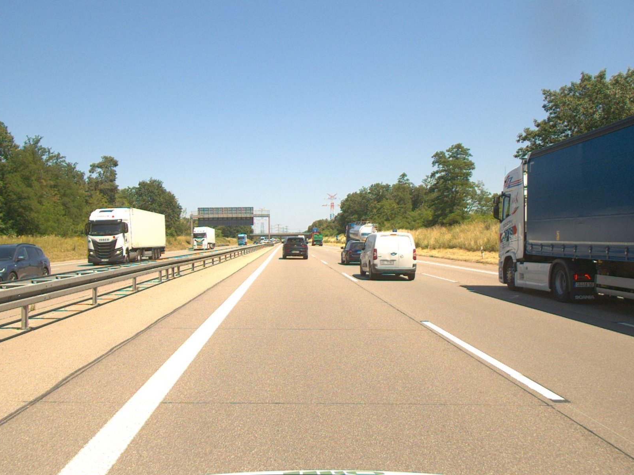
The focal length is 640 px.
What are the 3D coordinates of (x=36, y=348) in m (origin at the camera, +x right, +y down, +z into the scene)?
(-3.94, 1.48, 8.88)

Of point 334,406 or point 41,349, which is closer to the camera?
point 334,406

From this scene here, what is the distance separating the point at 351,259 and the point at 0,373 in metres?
31.9

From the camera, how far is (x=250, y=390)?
21.3ft

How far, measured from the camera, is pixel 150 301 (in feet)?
50.6

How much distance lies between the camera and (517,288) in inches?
826

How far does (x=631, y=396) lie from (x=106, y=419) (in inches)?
198

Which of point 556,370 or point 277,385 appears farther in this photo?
point 556,370

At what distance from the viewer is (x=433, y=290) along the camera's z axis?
19.5m

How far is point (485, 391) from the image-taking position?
6606 mm

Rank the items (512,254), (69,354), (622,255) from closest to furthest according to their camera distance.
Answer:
(69,354)
(622,255)
(512,254)

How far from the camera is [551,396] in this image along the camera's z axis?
6.40 meters

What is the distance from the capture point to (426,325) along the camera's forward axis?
1173 cm

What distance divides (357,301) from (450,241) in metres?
48.6

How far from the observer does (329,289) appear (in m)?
19.5

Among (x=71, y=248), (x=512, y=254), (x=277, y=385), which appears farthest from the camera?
(x=71, y=248)

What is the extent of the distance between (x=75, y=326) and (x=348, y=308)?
19.4 ft

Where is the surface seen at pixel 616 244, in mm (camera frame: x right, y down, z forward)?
(6449, 153, 13965)

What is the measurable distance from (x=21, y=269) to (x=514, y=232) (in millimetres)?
15769

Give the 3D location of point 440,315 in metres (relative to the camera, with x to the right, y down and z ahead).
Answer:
(2.51, 1.53, 13.14)

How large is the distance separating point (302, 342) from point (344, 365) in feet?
5.53

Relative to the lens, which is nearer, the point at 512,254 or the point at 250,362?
the point at 250,362

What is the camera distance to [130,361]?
26.2 feet
